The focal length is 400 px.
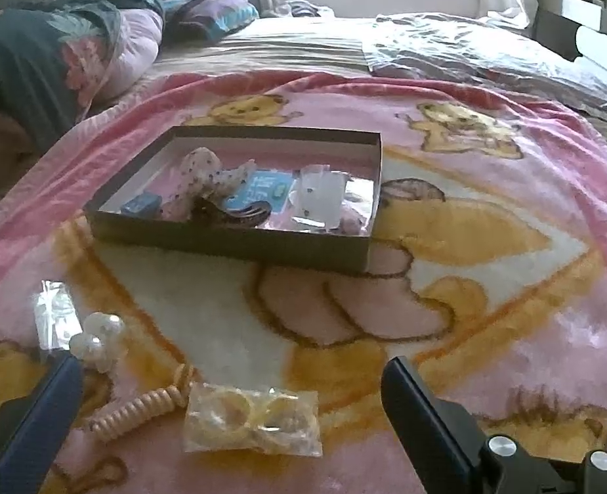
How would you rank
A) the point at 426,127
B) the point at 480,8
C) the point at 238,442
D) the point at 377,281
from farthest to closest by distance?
the point at 480,8 > the point at 426,127 > the point at 377,281 > the point at 238,442

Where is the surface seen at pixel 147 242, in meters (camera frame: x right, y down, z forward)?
(-0.158, -0.005, 0.388)

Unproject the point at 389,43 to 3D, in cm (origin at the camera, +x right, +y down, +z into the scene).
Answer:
(27.4, -59.2, 106.5)

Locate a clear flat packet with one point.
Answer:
[52, 314]

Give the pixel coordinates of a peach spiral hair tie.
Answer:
[141, 406]

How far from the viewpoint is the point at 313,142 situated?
525 mm

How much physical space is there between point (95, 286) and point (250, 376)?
188 mm

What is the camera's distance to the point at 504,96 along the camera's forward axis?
725 millimetres

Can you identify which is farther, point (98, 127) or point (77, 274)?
point (98, 127)

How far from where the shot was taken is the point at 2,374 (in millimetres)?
252

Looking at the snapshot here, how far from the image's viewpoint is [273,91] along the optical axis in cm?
71.3

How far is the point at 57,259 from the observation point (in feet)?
1.260

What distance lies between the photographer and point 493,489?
66 millimetres

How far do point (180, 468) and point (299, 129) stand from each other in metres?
0.431

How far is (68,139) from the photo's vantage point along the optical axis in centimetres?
57.5

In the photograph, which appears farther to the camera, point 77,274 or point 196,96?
point 196,96

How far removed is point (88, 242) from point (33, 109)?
12.23 inches

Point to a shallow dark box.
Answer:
[236,242]

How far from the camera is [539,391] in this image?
0.249 m

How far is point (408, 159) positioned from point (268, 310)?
0.307m
